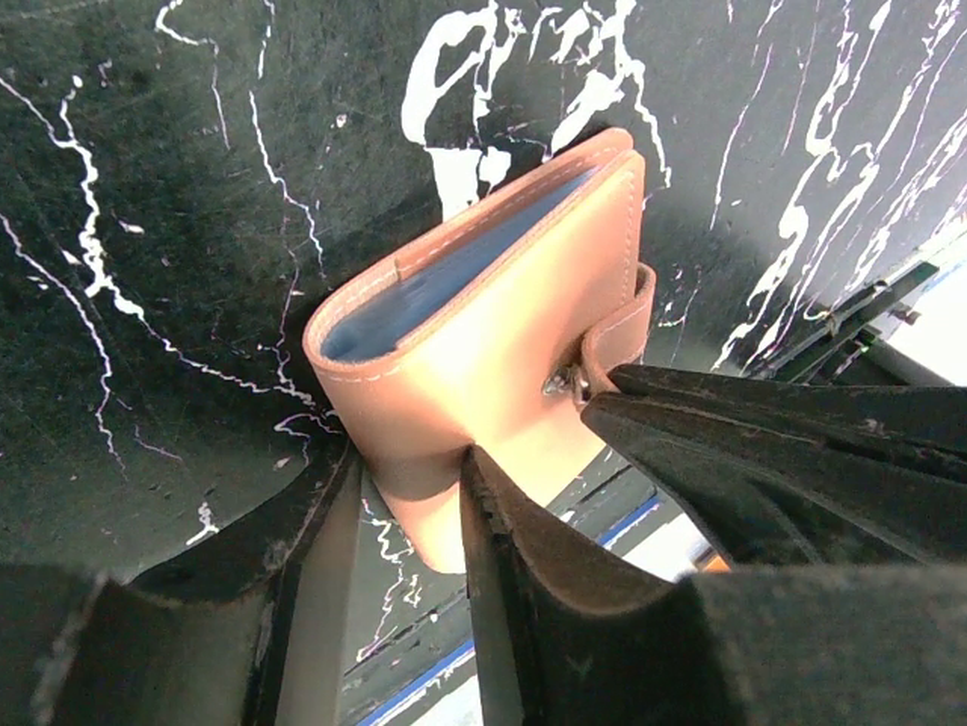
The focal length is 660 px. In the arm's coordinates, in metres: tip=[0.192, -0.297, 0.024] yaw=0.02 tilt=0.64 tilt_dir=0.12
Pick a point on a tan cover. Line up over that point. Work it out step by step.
Tan cover: pixel (550, 310)
Where the gripper would land: (406, 447)
Offset right in the picture ≈ 0.027 m
Offset up in the picture ≈ 0.035 m
Picture right, in the arm's axes = (cos(yaw), sin(yaw)) = (cos(0.02), sin(0.02)) = (1.000, 0.020)
Picture up, in the arm's axes = (-sin(yaw), cos(yaw)) = (-0.020, 1.000)
Move = offset right × picture right + offset up × picture up = 0.027 × (1.000, 0.020) + 0.035 × (-0.020, 1.000) = (0.026, 0.036) m
Target = tip + move = (0.192, -0.297) + (0.026, 0.036) = (0.218, -0.261) m
Distance to move = √(0.026² + 0.036²) = 0.044 m
Already lined up (within 0.02 m)? 0.044 ≥ 0.02, so no
